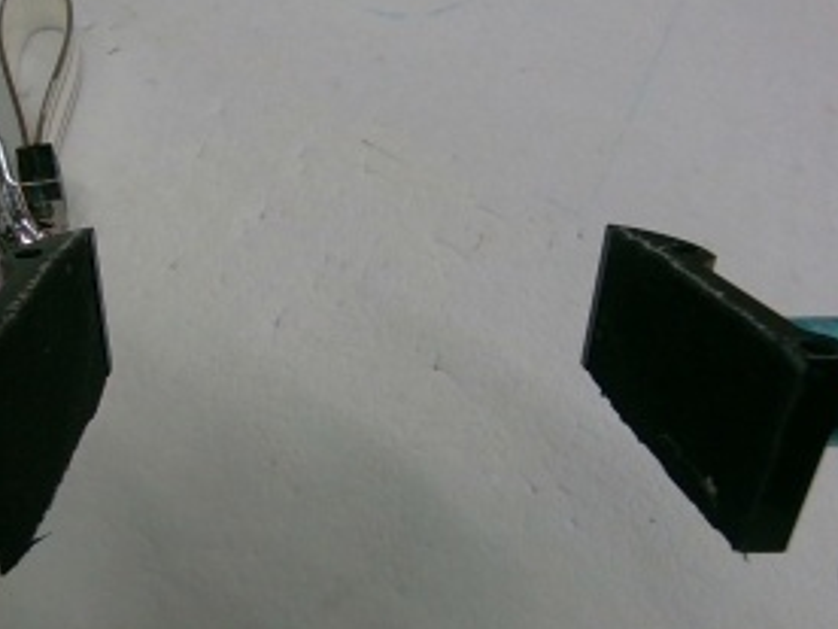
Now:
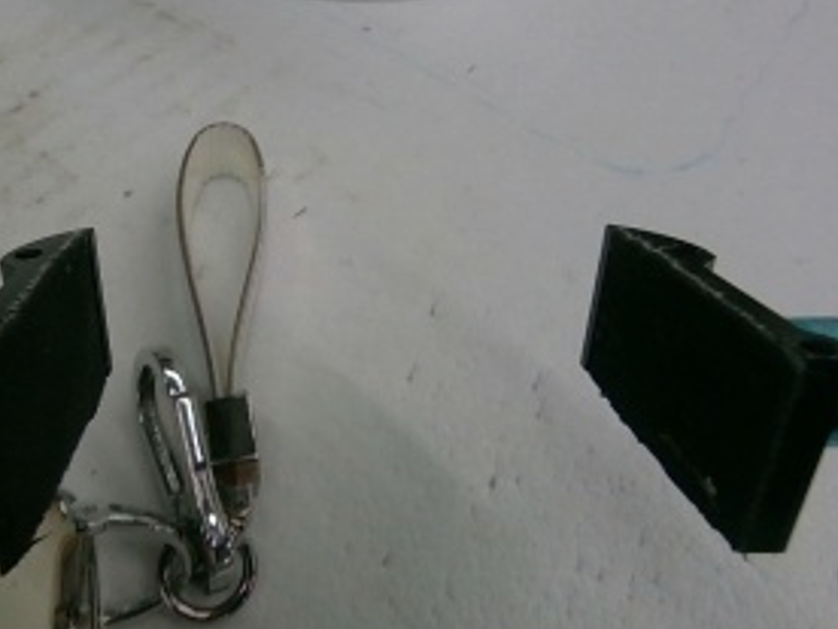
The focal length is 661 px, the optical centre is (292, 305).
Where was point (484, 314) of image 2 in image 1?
[263, 110]
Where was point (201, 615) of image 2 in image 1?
hidden
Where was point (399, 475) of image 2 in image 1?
[187, 213]
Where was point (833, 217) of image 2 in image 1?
[553, 40]
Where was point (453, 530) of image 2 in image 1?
[228, 244]
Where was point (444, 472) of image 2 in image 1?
[223, 210]
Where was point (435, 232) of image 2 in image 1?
[227, 59]
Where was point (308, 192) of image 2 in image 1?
[120, 37]
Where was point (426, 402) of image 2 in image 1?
[211, 167]
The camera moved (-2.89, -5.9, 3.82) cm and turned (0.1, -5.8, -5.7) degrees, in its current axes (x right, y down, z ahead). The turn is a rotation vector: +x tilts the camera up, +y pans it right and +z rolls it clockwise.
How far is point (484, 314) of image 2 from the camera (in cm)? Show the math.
Same point in image 1: (263, 110)
Lens distortion: small
With the camera's turn undone = (263, 110) rotated by (-0.1, 5.8, 5.7) degrees = (349, 112)
Disparity in y = 112 - 314 = -202 px
Pixels from centre = 112 - 305 = -193 px
Depth = (focal length * move down - pixels from centre * move ahead) / disparity = (661 * (-5.9) - (-193) * 3.82) / (-202) = (-3899.9 - (-737.26)) / (-202) = -3162.64 / (-202) = 15.7 cm
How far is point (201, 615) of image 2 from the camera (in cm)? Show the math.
Same point in image 1: hidden, so can't triangulate
Depth ≈ 11.2 cm
